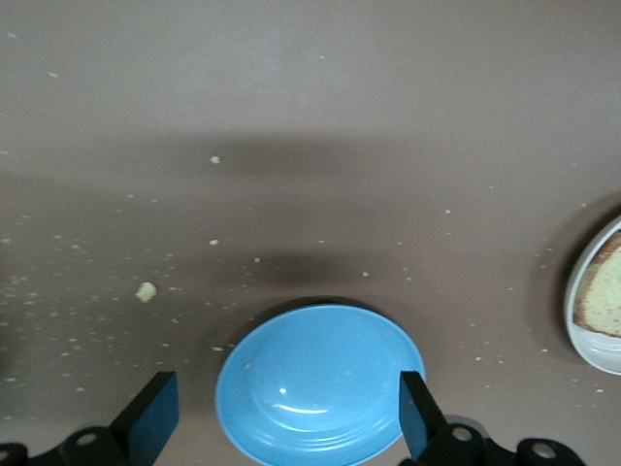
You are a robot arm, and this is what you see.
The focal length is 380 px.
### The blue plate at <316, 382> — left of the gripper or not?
no

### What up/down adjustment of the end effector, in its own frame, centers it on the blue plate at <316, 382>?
Go 10.0 centimetres down.

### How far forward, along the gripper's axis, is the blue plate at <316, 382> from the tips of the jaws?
Looks like 20.0 centimetres.

